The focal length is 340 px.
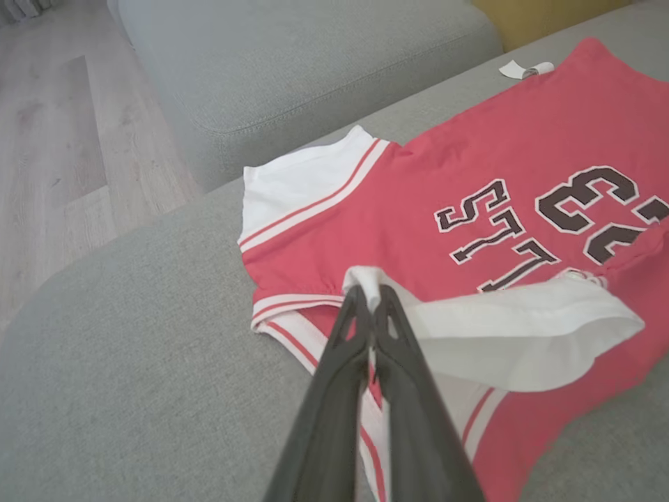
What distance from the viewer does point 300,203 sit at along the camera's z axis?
0.300 m

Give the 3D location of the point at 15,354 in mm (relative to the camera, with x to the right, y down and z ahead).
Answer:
(-263, 86, 292)

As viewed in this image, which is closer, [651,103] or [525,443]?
[525,443]

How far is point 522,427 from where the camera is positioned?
0.164m

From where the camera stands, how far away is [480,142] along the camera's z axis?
0.299 m

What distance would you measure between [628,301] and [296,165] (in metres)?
0.295

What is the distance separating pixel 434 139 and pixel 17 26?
136.78 inches

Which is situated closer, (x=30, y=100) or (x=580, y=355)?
(x=580, y=355)

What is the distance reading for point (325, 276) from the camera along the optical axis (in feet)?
0.798

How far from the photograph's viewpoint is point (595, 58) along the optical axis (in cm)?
33.1

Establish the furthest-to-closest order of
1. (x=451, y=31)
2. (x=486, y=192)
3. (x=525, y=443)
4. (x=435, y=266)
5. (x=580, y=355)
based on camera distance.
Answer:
(x=451, y=31)
(x=486, y=192)
(x=435, y=266)
(x=525, y=443)
(x=580, y=355)

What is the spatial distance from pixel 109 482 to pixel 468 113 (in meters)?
0.402

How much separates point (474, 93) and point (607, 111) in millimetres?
133

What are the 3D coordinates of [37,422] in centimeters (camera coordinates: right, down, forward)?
(-20.7, 12.0, 24.3)

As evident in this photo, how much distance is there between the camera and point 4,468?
0.232 metres

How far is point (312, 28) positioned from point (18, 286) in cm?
91.2

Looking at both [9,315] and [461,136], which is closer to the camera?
[461,136]

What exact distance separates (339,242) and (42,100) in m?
1.903

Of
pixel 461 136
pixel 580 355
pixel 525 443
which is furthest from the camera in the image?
pixel 461 136

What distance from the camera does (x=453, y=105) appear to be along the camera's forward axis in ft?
1.189

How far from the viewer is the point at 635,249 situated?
7.48 inches

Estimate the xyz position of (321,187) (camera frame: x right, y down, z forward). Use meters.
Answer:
(-0.011, -0.057, 0.312)

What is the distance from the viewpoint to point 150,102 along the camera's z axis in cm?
132.9
